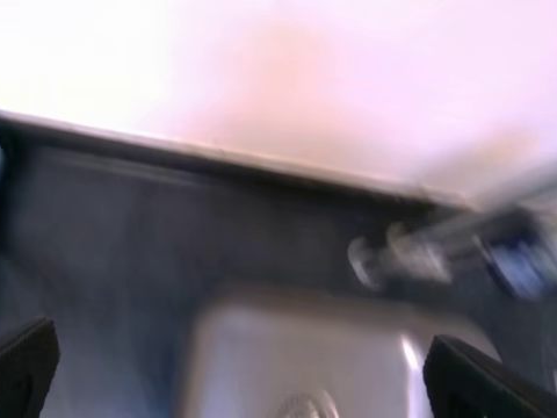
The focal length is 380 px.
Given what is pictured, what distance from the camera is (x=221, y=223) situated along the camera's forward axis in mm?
491

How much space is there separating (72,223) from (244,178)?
0.739ft

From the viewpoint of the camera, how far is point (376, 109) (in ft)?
1.322

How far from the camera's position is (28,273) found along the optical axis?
414 millimetres

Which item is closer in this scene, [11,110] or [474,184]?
[11,110]

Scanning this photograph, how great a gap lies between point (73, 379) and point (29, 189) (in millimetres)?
233

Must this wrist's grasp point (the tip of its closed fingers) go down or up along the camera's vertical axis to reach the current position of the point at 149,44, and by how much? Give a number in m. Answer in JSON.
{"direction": "up", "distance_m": 0.176}

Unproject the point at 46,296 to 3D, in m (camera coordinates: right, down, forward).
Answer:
(-0.267, 0.101, 0.412)

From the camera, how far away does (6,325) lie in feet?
1.287

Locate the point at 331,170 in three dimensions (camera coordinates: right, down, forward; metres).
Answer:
(0.069, -0.052, 0.517)

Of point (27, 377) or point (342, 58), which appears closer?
point (27, 377)

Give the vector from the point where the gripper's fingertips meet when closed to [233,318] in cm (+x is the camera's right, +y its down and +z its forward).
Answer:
(-4.5, 10.2, 35.8)

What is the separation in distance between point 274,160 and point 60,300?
12.13 inches

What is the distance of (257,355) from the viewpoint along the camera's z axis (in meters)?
0.449

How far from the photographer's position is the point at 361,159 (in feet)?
1.638

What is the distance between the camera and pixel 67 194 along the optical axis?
45.3 centimetres

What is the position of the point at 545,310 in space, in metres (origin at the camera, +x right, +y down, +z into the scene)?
(0.378, 0.145, 0.576)

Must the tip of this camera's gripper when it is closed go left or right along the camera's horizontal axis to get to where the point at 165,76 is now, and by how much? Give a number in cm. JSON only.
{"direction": "left", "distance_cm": 10.0}

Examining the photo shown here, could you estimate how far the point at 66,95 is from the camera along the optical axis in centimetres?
39.3

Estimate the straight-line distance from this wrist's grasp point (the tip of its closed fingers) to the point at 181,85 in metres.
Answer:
0.327

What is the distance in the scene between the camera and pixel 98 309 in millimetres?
421

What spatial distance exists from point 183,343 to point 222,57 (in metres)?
0.313

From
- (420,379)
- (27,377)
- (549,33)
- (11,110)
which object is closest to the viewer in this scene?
(27,377)

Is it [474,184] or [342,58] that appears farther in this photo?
[474,184]

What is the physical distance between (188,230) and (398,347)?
307 mm

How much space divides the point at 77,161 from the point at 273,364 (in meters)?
0.353

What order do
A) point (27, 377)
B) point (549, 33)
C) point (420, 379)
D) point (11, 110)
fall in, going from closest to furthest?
point (27, 377) < point (549, 33) < point (11, 110) < point (420, 379)
